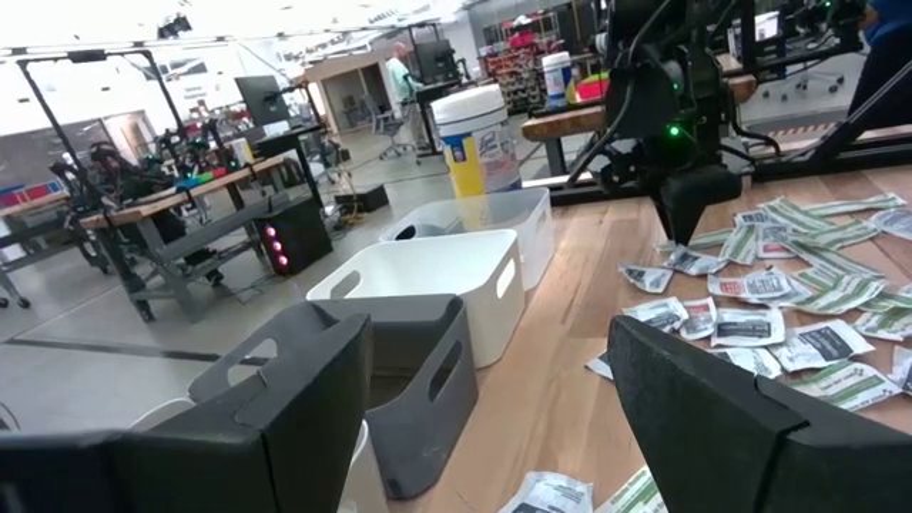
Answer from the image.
Looking down the gripper's axis, the fingertips are behind the green-and-white packet at column 847, row 385 by 15.2 centimeters.
Getting the TCP in line with the green-and-white packet at column 847, row 385 takes 23.9 centimeters right and 12.0 centimeters down.
